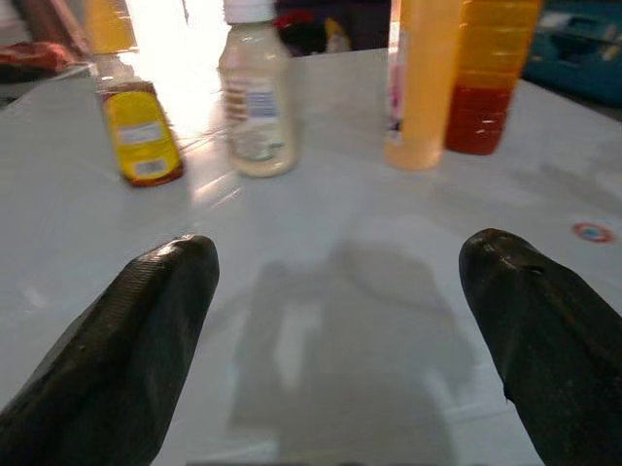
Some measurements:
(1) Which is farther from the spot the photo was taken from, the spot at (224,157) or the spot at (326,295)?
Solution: the spot at (224,157)
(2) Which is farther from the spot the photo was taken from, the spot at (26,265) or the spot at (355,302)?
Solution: the spot at (26,265)
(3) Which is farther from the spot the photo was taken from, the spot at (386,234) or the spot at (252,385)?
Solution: the spot at (386,234)
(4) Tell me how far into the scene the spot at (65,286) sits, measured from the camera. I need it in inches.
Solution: approximately 9.8 inches
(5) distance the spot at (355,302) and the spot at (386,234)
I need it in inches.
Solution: approximately 2.8 inches
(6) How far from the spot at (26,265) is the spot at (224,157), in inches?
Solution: approximately 7.6 inches
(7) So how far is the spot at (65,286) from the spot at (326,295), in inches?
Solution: approximately 6.5 inches
